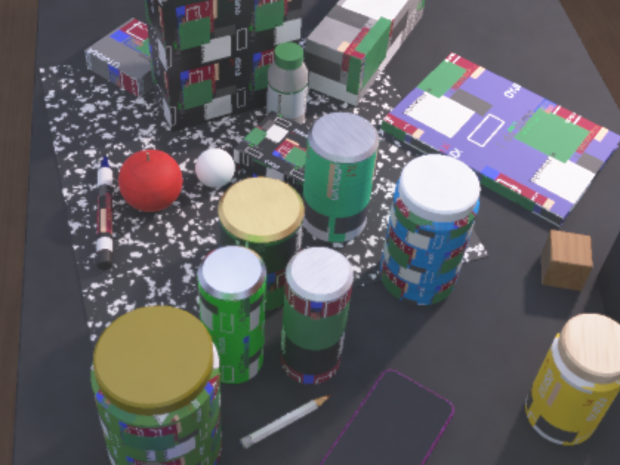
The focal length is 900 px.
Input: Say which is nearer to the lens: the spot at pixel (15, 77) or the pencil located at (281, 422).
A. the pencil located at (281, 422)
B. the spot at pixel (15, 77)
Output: A
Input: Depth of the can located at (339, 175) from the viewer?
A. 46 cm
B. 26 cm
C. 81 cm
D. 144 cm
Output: C
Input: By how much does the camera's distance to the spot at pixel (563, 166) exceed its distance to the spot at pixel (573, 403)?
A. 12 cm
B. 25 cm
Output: B
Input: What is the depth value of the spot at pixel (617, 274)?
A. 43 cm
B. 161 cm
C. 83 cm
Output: C
